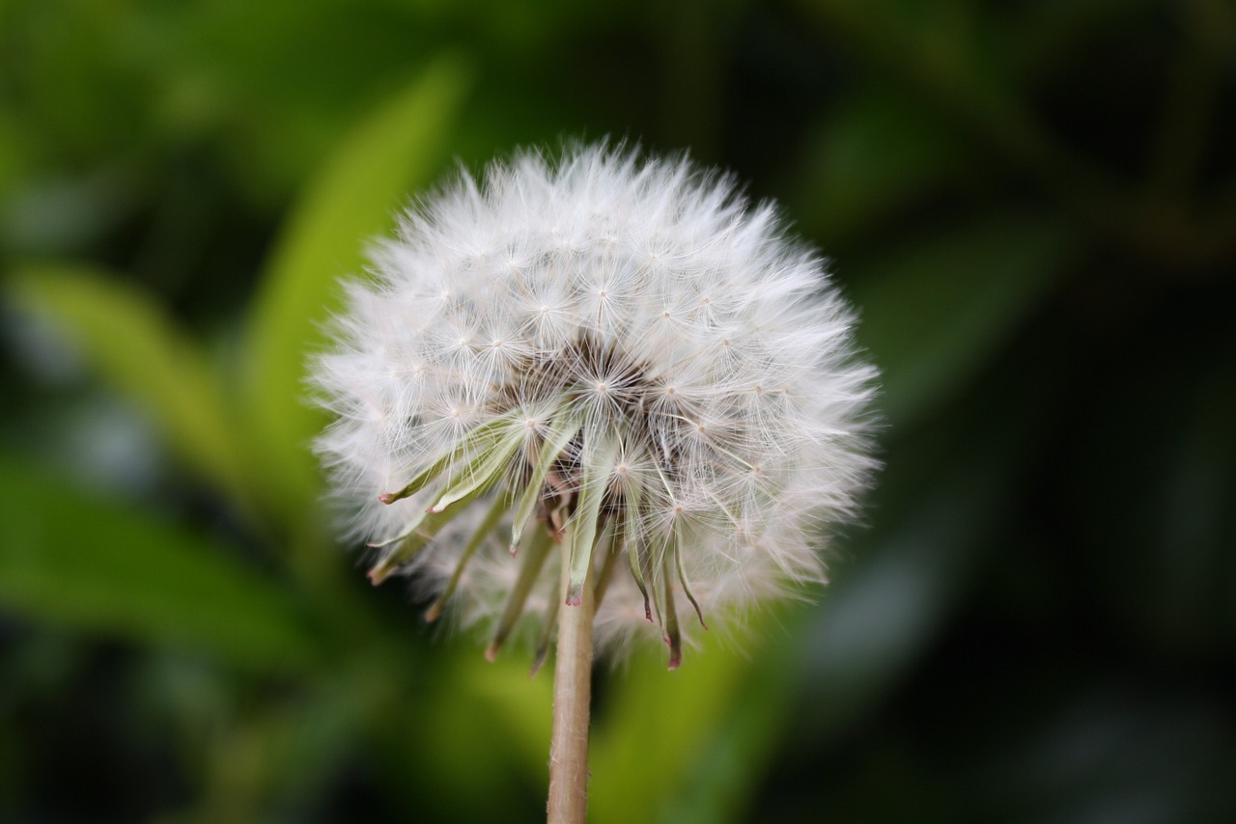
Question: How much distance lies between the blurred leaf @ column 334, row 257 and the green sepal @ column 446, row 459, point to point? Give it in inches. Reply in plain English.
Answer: The Euclidean distance from the blurred leaf @ column 334, row 257 to the green sepal @ column 446, row 459 measures 4.2 in.

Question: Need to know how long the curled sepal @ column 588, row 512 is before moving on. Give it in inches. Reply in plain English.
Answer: At its longest, the curled sepal @ column 588, row 512 measures roughly 0.5 in.

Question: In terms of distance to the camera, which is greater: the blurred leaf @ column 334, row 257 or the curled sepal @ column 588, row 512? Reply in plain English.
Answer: Between the blurred leaf @ column 334, row 257 and the curled sepal @ column 588, row 512, the greater distance from the camera belongs to the blurred leaf.

